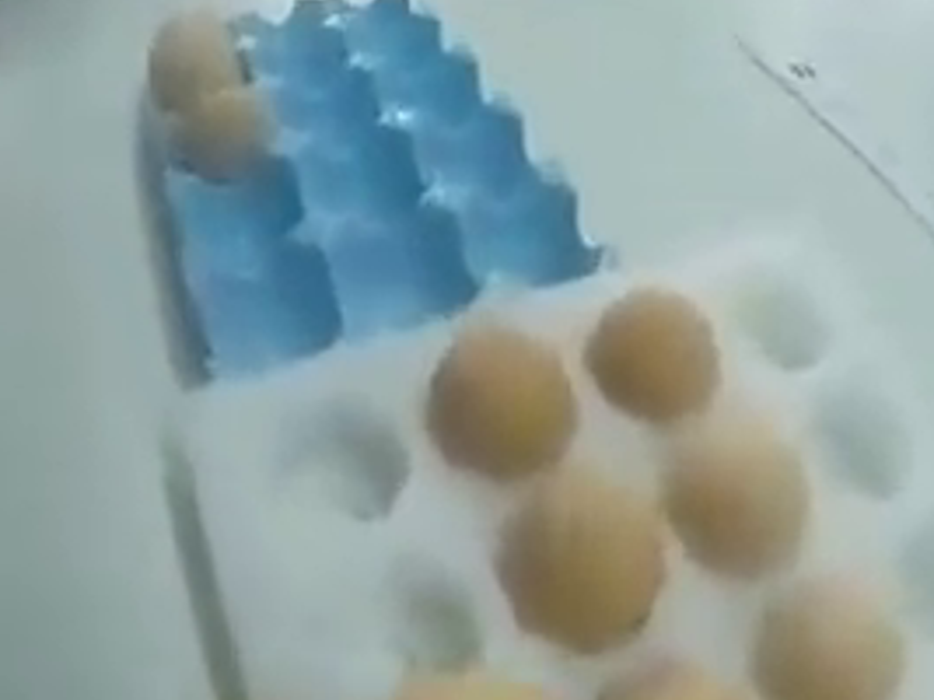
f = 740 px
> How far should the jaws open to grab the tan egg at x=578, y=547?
roughly 0.044 m
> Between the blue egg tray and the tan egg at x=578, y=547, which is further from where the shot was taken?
the blue egg tray
